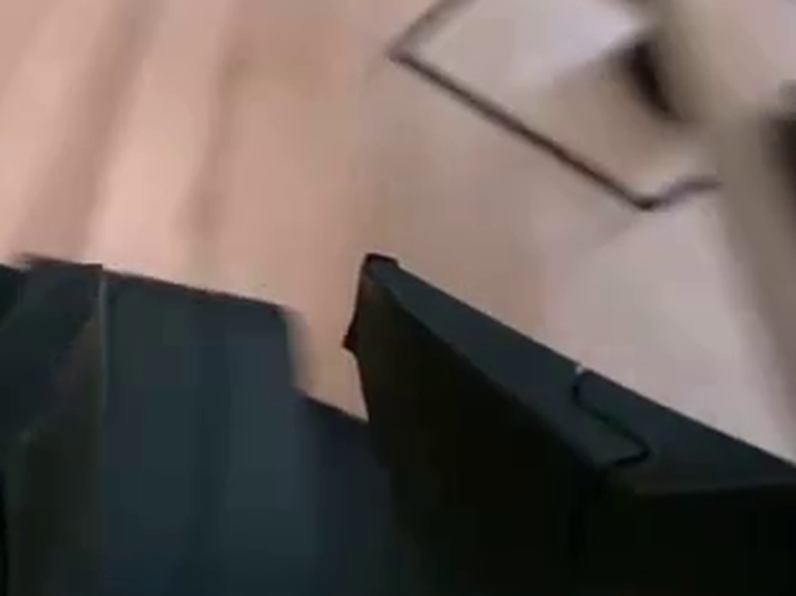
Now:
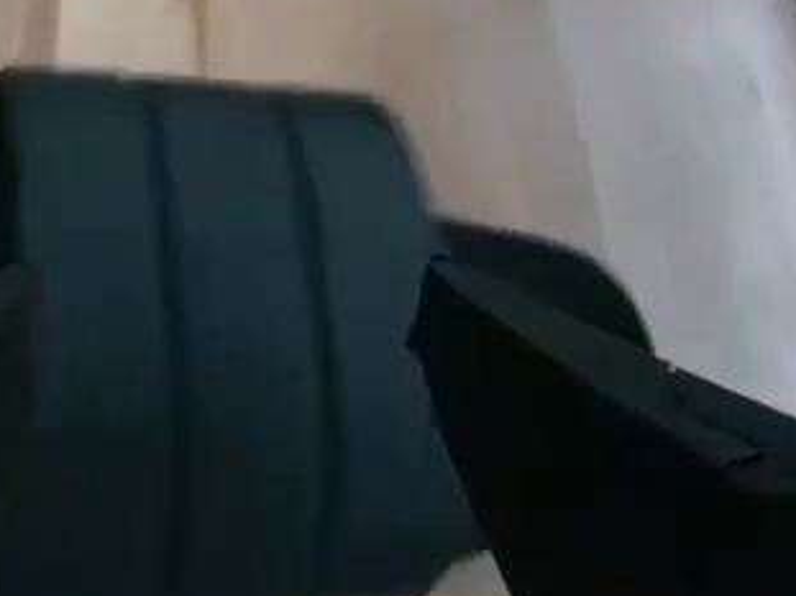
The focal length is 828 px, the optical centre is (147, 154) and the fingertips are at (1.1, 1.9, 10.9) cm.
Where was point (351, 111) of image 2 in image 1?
[261, 312]
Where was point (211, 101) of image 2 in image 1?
[154, 293]
